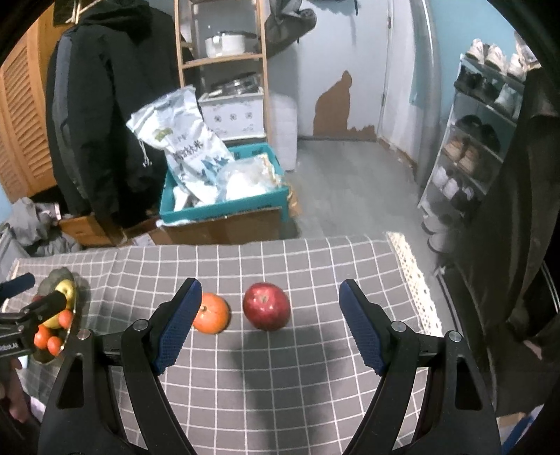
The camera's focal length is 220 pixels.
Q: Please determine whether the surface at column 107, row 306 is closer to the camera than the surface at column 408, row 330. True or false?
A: false
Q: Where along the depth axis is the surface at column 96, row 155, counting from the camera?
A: Around 0.458 m.
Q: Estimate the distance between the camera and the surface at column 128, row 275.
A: Roughly 0.352 m.
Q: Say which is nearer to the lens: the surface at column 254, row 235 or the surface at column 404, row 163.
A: Should be the surface at column 254, row 235.
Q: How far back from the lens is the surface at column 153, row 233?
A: Its depth is about 0.739 m.
